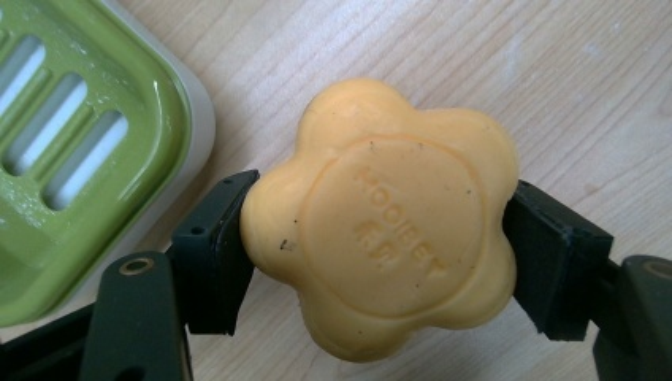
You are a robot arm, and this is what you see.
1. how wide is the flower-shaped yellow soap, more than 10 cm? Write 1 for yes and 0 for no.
0
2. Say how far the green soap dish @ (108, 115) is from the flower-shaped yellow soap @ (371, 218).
10.1 cm
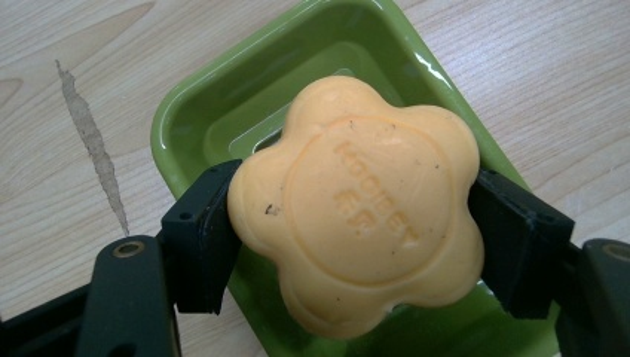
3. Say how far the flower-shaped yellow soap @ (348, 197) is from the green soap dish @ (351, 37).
7.4 cm
